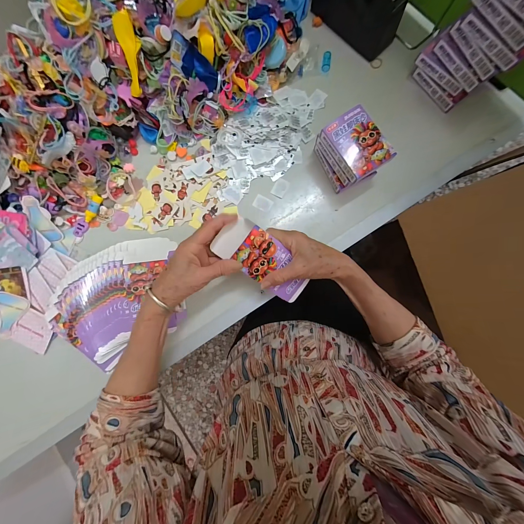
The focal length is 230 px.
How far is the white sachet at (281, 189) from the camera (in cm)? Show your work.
Edge pixels: (285, 179), (276, 196)
True span ≈ 3.4 cm
Span in pixels = sqrt((285 - 276)^2 + (196 - 179)^2) = 19 px
Distance from the camera = focal length * true span / span in pixels = 230 * 3.4 / 19 = 41.2 cm
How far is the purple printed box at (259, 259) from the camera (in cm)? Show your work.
Edge pixels: (221, 230), (305, 286)
True span ≈ 14.5 cm
Span in pixels = sqrt((305 - 221)^2 + (286 - 230)^2) = 101 px
Distance from the camera = focal length * true span / span in pixels = 230 * 14.5 / 101 = 33.0 cm
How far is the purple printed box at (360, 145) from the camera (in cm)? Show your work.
Edge pixels: (336, 119), (375, 171)
True span ≈ 9.5 cm
Span in pixels = sqrt((375 - 336)^2 + (171 - 119)^2) = 65 px
Distance from the camera = focal length * true span / span in pixels = 230 * 9.5 / 65 = 33.6 cm
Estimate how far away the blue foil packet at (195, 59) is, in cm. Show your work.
Edge pixels: (171, 42), (217, 89)
True span ≈ 10.4 cm
Span in pixels = sqrt((217 - 171)^2 + (89 - 42)^2) = 66 px
Distance from the camera = focal length * true span / span in pixels = 230 * 10.4 / 66 = 36.2 cm
